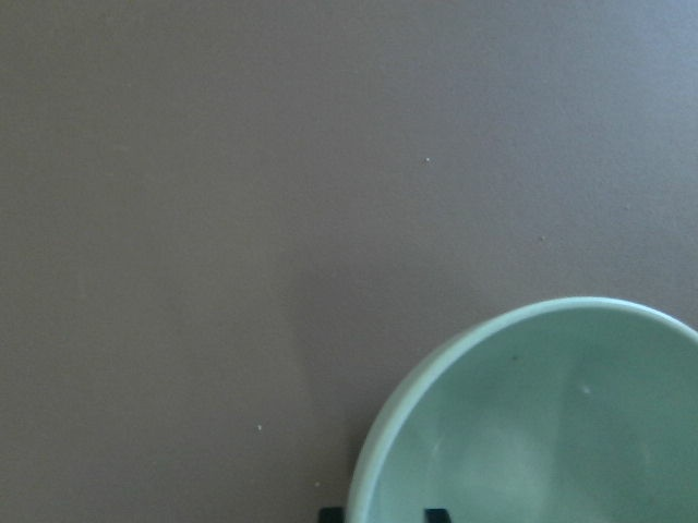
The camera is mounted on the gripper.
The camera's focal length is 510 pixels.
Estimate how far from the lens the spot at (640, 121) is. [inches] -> 8.3
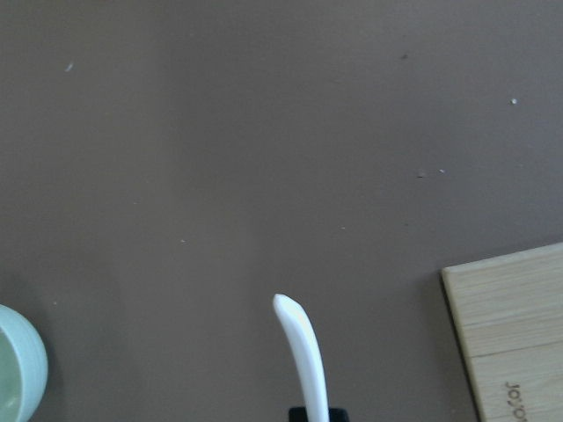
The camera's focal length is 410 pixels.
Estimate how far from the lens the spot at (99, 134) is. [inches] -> 14.8
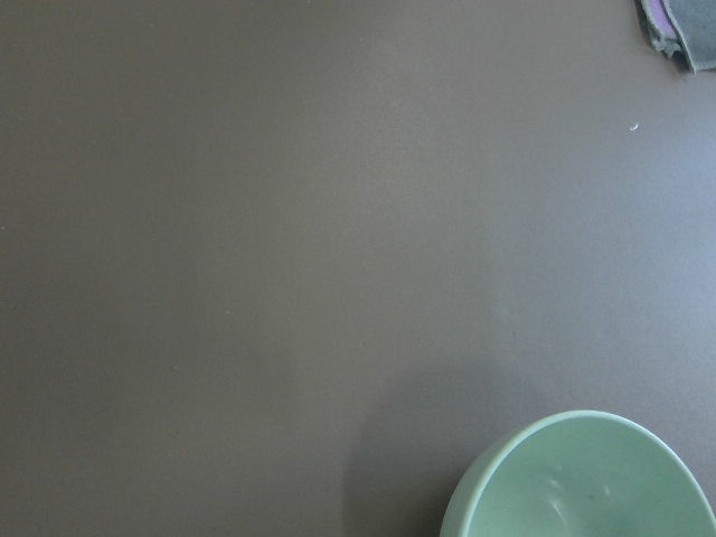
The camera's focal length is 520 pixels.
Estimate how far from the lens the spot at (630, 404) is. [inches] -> 11.9
